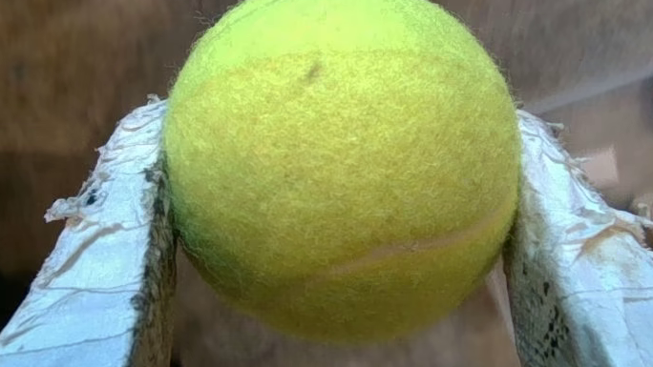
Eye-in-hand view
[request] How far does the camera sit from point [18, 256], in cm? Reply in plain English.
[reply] In this image, the depth of point [18, 256] is roughly 55.0 centimetres.
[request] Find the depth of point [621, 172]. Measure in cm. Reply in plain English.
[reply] The distance between the lens and point [621, 172] is 57.1 centimetres.
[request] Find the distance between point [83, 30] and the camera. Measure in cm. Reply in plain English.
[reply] Measured from the camera, point [83, 30] is 51.9 centimetres away.
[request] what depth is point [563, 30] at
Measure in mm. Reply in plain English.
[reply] Looking through the camera, point [563, 30] is about 547 millimetres away.
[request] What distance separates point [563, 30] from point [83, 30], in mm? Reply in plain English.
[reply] Going straight from point [563, 30] to point [83, 30] covers 422 millimetres.
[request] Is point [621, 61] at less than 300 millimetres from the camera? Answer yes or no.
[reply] no
